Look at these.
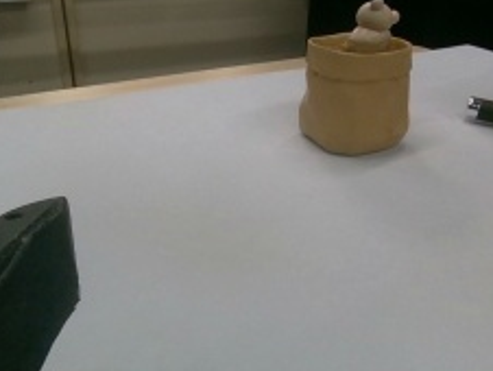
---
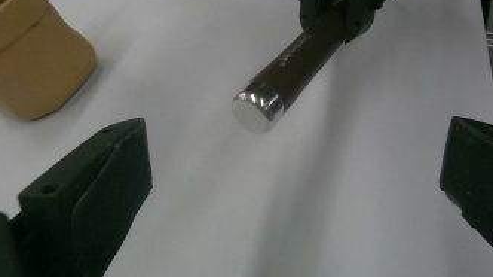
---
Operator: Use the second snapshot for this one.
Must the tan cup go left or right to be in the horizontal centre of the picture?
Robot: right
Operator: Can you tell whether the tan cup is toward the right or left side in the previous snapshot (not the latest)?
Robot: right
